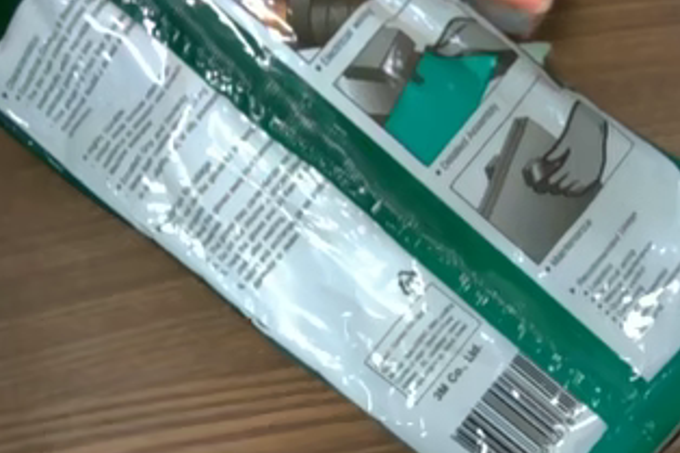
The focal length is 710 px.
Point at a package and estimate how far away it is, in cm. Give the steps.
Location: (503, 272)
Edges: (220, 291), (460, 0)
Apparent span = √((460 − 220)² + (291 − 0)²) = 377 px
True span ≈ 12.1 cm
Depth = focal length × true span / apparent span = 710 × 12.1 / 377 = 22.8 cm
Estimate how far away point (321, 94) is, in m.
0.214
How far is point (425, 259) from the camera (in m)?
0.222
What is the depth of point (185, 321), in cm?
25.0
